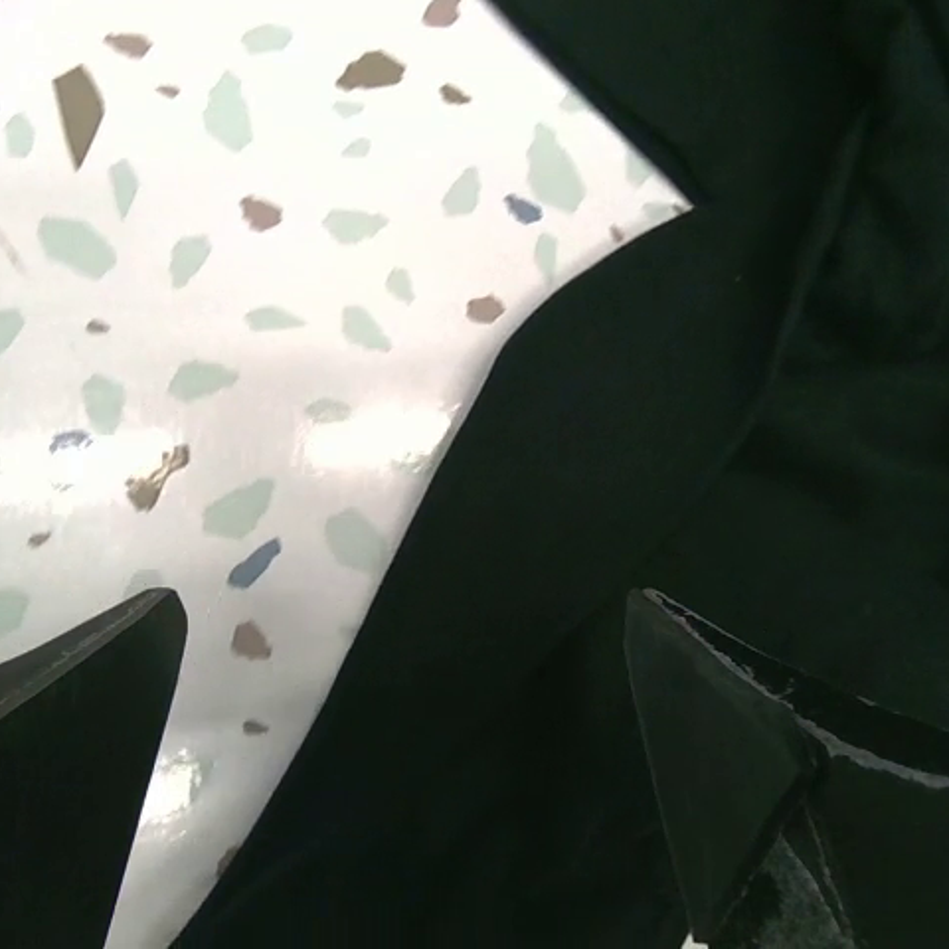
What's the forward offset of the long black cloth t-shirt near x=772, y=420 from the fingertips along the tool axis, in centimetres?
Approx. 7.0 centimetres

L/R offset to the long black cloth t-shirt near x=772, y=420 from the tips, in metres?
Right 0.098 metres

